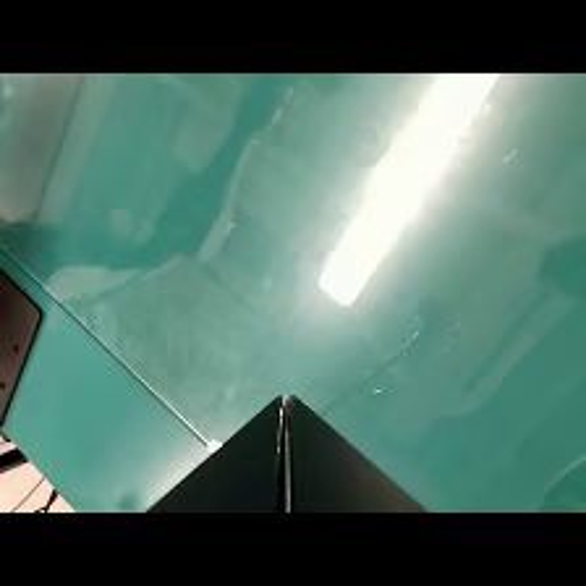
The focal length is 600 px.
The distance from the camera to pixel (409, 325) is 39 cm.
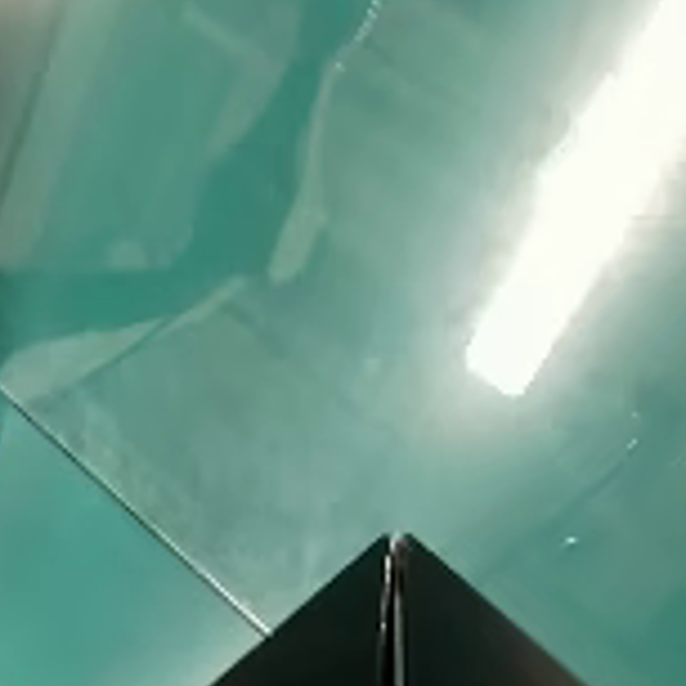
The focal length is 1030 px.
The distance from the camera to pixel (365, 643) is 12 cm.
